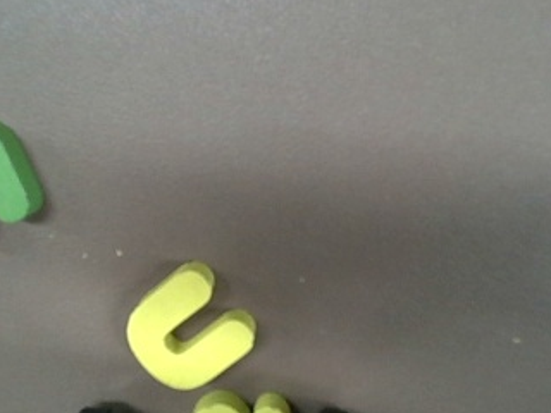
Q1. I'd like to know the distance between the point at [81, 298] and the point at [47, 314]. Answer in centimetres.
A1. Roughly 0.9 cm in a straight line.

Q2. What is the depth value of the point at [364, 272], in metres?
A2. 0.150 m, roughly.

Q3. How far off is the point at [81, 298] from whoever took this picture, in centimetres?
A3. The point at [81, 298] sits about 15.3 cm away.

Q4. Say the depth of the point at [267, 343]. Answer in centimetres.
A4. I'd estimate 15.4 cm.

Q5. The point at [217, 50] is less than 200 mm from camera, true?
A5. yes

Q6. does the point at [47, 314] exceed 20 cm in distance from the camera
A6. no

